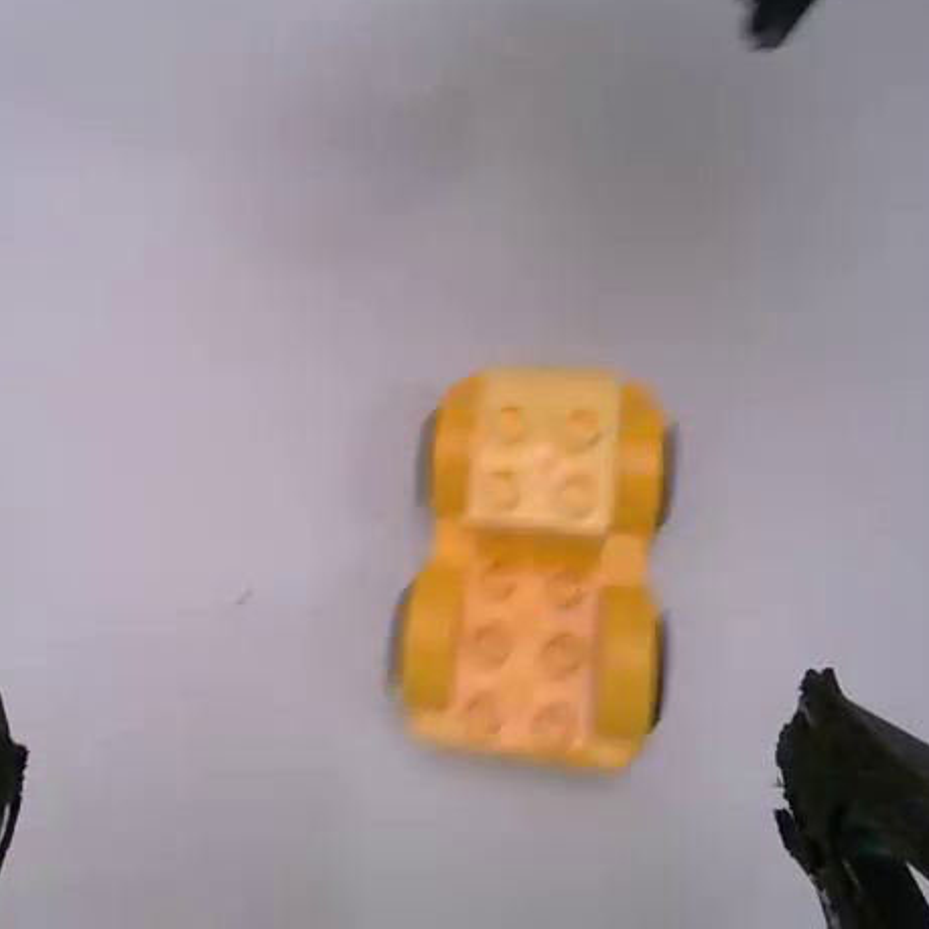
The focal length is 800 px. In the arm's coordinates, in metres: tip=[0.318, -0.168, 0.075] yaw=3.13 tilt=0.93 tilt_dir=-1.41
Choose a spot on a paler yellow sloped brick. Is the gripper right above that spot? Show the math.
Paler yellow sloped brick: pixel (542, 455)
Going straight down, the gripper lands at: (500, 786)
Offset right in the picture ≈ 0.019 m
Offset up in the picture ≈ 0.069 m
Picture right, in the arm's axes = (cos(yaw), sin(yaw)) = (cos(3.13), sin(3.13)) = (-1.000, 0.012)
Picture up, in the arm's axes = (-sin(yaw), cos(yaw)) = (-0.012, -1.000)
Move = offset right · picture right + offset up · picture up = 0.019 · (-1.000, 0.012) + 0.069 · (-0.012, -1.000) = (-0.020, -0.069) m
Goal = tip + move = (0.318, -0.168) + (-0.020, -0.069) = (0.298, -0.237) m
Length of the move = √((-0.020)² + (-0.069)²) = 0.072 m
Lined up (within 0.02 m)? 0.072 ≥ 0.02, so no
